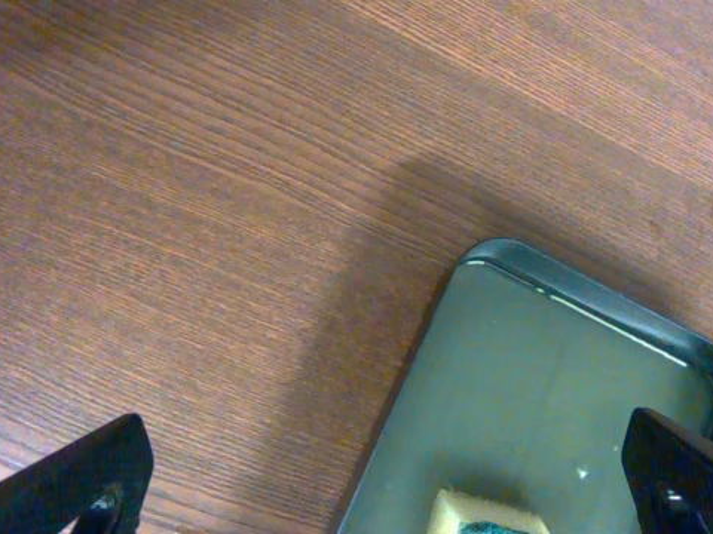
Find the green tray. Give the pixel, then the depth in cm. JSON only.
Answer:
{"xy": [568, 371], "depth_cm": 24.8}

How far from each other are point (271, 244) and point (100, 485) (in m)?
0.164

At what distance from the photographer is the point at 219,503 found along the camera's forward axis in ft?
0.752

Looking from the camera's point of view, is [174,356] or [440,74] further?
[440,74]

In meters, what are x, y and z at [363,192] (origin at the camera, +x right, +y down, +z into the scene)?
(0.004, -0.038, 0.246)

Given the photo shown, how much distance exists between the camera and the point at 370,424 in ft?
0.784

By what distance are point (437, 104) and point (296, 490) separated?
20.7 centimetres

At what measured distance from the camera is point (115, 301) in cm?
23.0

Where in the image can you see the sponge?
(486, 516)

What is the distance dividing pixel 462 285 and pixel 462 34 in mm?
136

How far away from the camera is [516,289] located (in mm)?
248

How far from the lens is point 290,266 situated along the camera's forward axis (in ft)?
0.785

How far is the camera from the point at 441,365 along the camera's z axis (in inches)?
9.51

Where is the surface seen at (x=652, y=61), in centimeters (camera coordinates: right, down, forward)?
(17.4, -12.1, 26.9)

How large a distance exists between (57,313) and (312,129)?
0.479 ft

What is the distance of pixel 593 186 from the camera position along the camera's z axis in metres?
0.260

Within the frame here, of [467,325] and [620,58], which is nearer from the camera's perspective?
[467,325]

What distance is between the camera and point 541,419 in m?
0.246

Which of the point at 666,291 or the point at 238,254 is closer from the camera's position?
the point at 238,254
